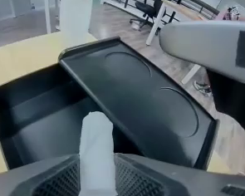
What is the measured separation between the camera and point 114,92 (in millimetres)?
151

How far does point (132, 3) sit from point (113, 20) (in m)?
1.265

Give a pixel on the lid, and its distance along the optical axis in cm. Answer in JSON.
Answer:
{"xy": [140, 101], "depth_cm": 15.5}

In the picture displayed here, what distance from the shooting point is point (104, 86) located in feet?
0.497

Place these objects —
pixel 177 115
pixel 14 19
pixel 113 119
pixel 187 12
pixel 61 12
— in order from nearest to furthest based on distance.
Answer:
pixel 113 119
pixel 177 115
pixel 61 12
pixel 187 12
pixel 14 19

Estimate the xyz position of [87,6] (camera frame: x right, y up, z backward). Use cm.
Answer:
(-6.2, 18.1, -20.7)

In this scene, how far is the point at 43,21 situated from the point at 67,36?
7.303 ft

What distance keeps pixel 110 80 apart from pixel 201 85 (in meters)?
1.856

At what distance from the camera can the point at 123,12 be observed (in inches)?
114.29

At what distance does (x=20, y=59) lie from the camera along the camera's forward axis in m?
0.203

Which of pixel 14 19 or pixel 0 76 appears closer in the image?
pixel 0 76

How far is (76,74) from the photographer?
0.148 metres

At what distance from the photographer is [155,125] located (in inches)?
5.59

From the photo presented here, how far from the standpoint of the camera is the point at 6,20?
1.485m

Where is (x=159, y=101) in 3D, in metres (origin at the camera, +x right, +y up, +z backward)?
(0.048, -0.005, -0.165)

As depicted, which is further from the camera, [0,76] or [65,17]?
[65,17]

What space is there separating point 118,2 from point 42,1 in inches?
88.07

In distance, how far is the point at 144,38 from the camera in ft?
7.045
